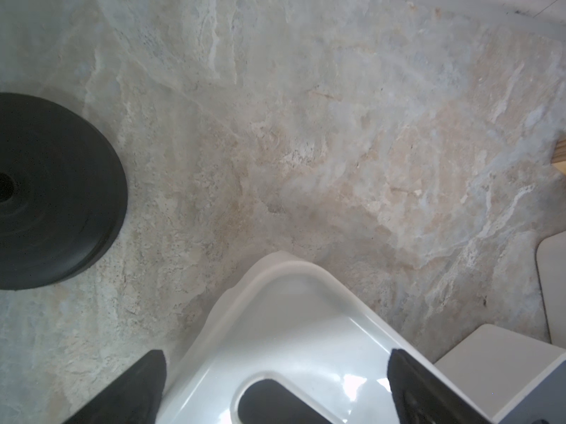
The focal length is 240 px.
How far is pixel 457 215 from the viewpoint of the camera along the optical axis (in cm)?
23.4

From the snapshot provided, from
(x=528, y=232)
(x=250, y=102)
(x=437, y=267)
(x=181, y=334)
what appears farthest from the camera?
(x=528, y=232)

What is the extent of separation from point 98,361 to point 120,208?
0.098m

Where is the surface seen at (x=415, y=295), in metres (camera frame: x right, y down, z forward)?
(0.121, 0.073, 0.218)

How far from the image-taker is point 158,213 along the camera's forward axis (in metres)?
0.168

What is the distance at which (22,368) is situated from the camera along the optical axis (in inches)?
5.62

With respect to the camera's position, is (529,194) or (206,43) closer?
(206,43)

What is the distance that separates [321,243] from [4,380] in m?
0.227

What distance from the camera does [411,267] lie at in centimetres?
21.8

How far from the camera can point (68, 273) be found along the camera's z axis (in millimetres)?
146

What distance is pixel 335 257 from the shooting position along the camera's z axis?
0.655ft

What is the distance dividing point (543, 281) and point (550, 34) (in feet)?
0.831

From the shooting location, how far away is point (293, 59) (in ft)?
0.651

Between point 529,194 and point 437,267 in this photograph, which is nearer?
point 437,267

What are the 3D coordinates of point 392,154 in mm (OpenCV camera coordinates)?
(99, -48, 218)

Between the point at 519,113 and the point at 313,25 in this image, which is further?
the point at 519,113

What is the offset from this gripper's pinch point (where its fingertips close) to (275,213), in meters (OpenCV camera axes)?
(-0.005, -0.053, 0.096)

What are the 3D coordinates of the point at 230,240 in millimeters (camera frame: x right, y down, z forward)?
(-41, 21, 179)

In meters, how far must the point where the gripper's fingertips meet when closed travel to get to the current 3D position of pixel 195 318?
0.101

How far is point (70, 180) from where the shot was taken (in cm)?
14.3

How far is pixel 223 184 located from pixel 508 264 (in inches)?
11.62

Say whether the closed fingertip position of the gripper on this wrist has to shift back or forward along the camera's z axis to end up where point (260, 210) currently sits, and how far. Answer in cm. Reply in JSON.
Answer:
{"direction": "forward", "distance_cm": 9.3}

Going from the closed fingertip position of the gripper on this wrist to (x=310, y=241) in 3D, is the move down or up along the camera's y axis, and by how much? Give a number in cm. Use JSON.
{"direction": "up", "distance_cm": 3.1}

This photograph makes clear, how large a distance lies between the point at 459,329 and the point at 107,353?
30.0 centimetres

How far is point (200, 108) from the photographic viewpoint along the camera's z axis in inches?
7.01

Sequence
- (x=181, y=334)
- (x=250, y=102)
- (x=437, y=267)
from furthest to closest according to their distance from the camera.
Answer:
(x=437, y=267)
(x=250, y=102)
(x=181, y=334)

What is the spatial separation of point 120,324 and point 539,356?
1.040 ft
